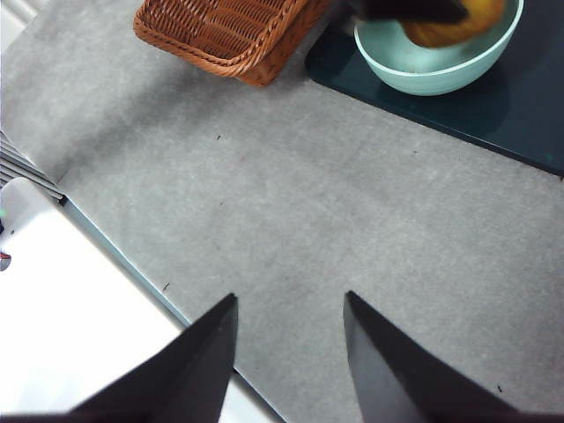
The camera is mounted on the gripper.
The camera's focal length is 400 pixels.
> Quick check: fingertips to the basket at <225, 30>, along the approach axis, how far? Reply in plain English.
In the pointing direction, the distance still to close between the jaws and the basket at <225, 30> is 39.4 cm.
> For the fingers to point straight at the basket at <225, 30>, how much horizontal and vertical travel is needed? Reply in plain English.
The gripper is lined up with the basket at <225, 30> once it moves 7.3 cm left and 9.9 cm up.
